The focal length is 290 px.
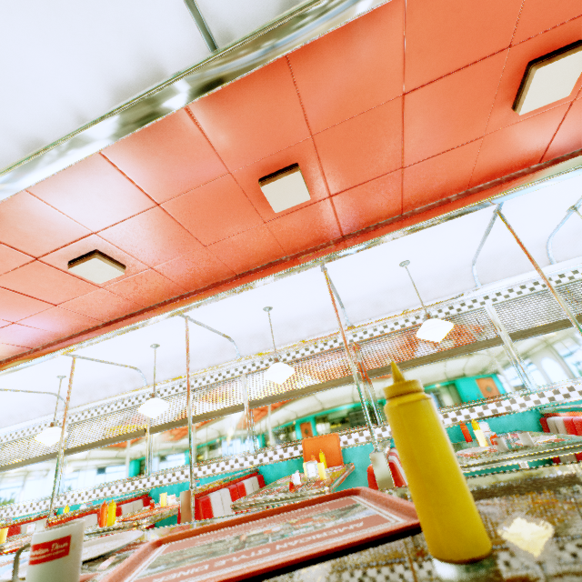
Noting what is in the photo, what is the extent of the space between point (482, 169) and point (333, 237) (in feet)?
5.06

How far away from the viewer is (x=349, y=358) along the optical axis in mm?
3082

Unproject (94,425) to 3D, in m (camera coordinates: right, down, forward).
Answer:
(-3.90, 2.65, 5.76)

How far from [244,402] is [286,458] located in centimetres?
113

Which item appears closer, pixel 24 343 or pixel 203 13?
pixel 203 13

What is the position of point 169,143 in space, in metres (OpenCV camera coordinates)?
(-0.82, -0.99, 1.96)

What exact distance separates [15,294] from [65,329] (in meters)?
1.00

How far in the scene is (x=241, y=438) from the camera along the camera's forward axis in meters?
4.72

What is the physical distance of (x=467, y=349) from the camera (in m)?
4.11

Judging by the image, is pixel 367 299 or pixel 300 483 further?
pixel 367 299

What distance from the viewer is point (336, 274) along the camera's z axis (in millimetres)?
3783

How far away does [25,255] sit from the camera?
2605 millimetres

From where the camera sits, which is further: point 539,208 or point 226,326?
point 226,326

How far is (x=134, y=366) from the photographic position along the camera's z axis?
538 cm

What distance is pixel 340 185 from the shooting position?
103 inches

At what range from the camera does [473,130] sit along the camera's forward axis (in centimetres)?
235

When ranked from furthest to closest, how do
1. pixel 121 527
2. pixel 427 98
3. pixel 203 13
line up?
pixel 121 527 > pixel 427 98 > pixel 203 13

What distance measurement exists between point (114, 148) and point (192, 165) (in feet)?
1.62

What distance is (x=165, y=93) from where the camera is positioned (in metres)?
1.51

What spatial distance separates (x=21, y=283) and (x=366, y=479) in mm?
4673

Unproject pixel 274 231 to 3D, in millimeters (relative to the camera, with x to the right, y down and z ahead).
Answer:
(-171, -607, 2965)

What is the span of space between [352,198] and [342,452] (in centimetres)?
347

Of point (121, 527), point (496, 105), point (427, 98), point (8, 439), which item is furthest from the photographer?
point (8, 439)
